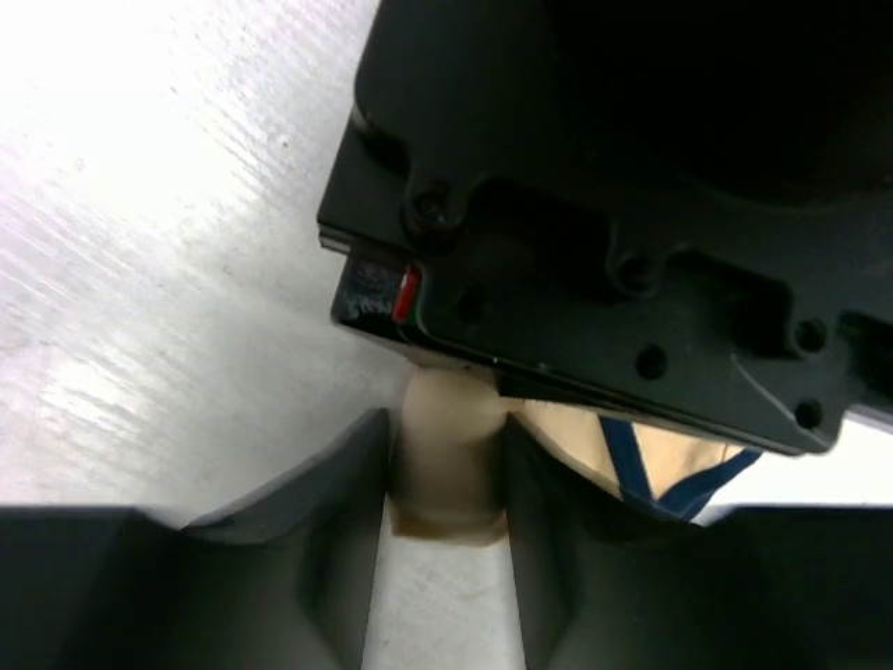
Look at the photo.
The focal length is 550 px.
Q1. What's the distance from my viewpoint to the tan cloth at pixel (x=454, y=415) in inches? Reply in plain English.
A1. From the viewpoint of this photo, the tan cloth at pixel (x=454, y=415) is 5 in away.

